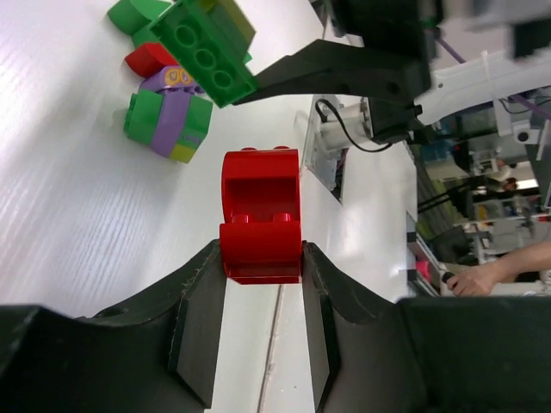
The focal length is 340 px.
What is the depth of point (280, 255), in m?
0.131
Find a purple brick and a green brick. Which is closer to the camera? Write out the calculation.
Purple brick: pixel (175, 107), depth ≈ 26.9 cm
Green brick: pixel (192, 38), depth ≈ 19.1 cm
Comparison: 19.1 < 26.9
Closer: green brick
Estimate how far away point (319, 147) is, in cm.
56.0
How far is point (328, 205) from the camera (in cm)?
56.1
